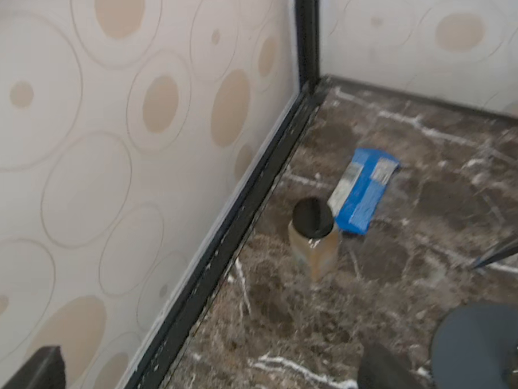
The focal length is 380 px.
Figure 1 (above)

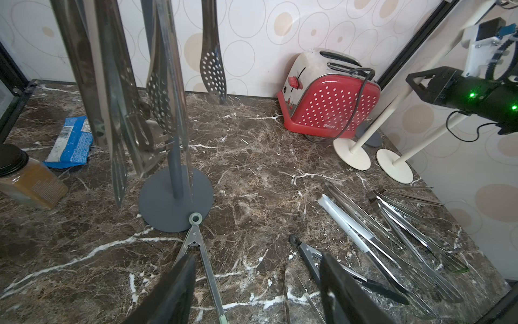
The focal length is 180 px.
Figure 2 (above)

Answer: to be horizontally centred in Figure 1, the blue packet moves left.
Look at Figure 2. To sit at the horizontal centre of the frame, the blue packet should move right.
